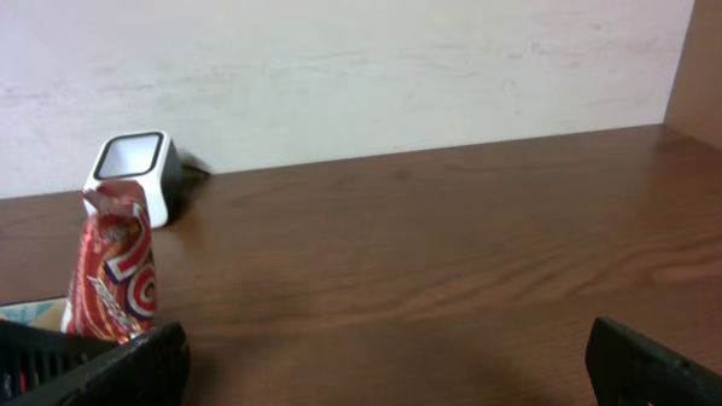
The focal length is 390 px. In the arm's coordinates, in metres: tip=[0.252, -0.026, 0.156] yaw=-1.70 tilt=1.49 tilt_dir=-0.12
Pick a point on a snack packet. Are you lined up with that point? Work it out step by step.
Snack packet: pixel (111, 297)
Where the gripper would land if lowered straight down: below the image
Offset right in the image ≈ -0.151 m
Offset up in the image ≈ 0.091 m
Image right, in the arm's axes = (cos(yaw), sin(yaw)) = (cos(-1.70), sin(-1.70)) = (-0.129, -0.992)
Image up, in the arm's axes = (-sin(yaw), cos(yaw)) = (0.992, -0.129)
Move = offset right * image right + offset up * image up = -0.151 * (-0.129, -0.992) + 0.091 * (0.992, -0.129) = (0.110, 0.138) m
New position = tip + move = (0.252, -0.026) + (0.110, 0.138) = (0.362, 0.112) m
Distance to move = sqrt(0.110^2 + 0.138^2) = 0.176 m
Lined up (within 0.02 m)? 0.176 >= 0.02, so no
